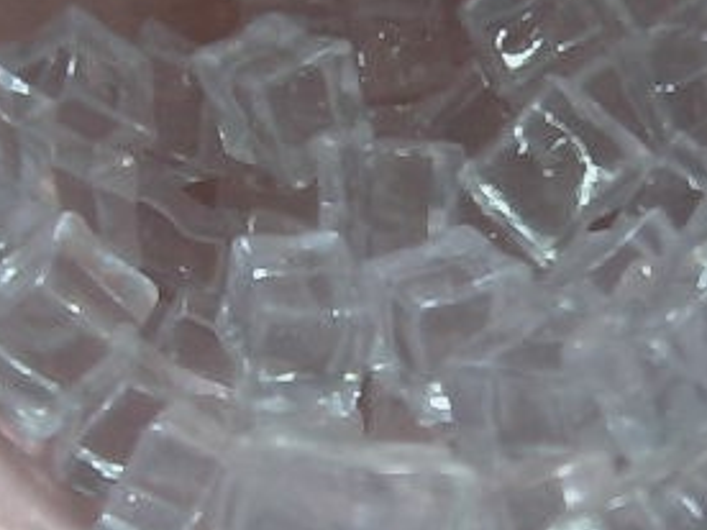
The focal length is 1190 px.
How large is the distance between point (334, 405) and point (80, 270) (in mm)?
44

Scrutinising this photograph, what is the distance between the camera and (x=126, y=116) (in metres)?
0.21

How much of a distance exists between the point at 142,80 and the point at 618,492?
0.12 meters

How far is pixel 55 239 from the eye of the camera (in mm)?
188

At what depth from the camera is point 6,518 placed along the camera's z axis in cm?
13.3

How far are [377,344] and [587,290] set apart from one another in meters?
0.04

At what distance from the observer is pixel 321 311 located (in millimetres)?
196

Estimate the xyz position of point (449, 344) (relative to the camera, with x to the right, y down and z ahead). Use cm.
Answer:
(1.5, 1.2, 18.6)

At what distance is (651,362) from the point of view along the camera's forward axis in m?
0.16

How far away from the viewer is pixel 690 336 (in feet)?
0.53

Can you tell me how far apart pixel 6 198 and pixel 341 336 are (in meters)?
0.06

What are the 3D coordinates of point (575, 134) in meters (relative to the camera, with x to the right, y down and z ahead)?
(0.039, -0.023, 0.210)

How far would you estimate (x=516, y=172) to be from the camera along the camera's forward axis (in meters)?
0.21

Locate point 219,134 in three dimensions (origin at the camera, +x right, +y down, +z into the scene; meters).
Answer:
(-0.024, -0.024, 0.220)

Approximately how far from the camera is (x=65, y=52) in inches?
8.38

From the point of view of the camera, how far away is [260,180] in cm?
21.8

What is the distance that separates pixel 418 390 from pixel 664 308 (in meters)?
0.04

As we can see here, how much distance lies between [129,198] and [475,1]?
0.244 ft
